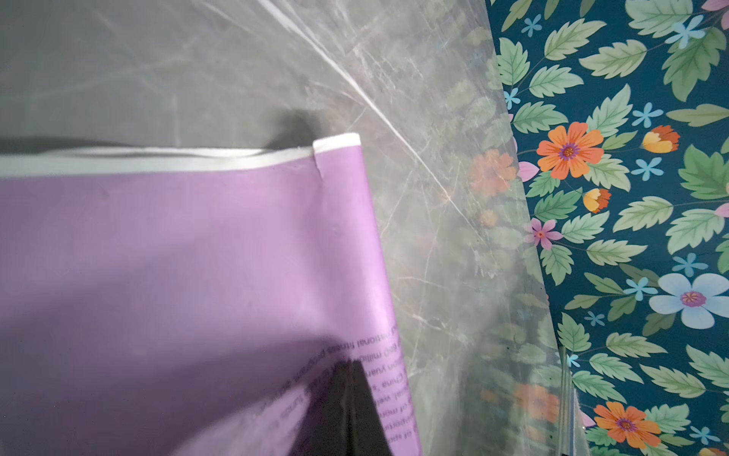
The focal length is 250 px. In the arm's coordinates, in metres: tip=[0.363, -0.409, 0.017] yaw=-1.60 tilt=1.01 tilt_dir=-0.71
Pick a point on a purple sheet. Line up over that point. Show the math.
Purple sheet: at (191, 292)
Going straight down, the gripper lands at: (341, 369)
Gap right in the image ≈ -0.055 m
Gap up in the image ≈ 0.026 m
Image right, in the arm's axes = (cos(yaw), sin(yaw)) = (cos(-1.60), sin(-1.60)) = (-0.029, -1.000)
Image up, in the arm's axes = (-sin(yaw), cos(yaw)) = (1.000, -0.029)
Move = gap right × image right + gap up × image up = -0.055 × (-0.029, -1.000) + 0.026 × (1.000, -0.029) = (0.028, 0.054) m
Target = tip + move = (0.363, -0.409) + (0.028, 0.054) = (0.391, -0.355) m
Distance to move = √(0.028² + 0.054²) = 0.061 m
Lined up before the move (within 0.02 m)? 0.061 ≥ 0.02, so no
